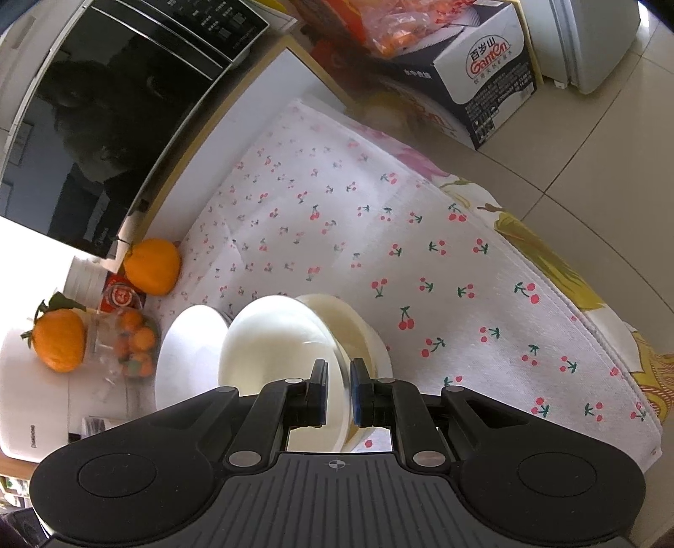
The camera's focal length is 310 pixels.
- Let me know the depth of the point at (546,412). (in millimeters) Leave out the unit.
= 147
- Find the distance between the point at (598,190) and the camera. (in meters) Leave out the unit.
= 0.396
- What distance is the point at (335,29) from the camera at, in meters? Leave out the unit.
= 0.489
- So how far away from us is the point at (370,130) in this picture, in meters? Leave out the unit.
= 0.322
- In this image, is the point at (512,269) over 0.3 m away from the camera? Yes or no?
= No.
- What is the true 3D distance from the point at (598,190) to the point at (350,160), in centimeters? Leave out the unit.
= 46.3
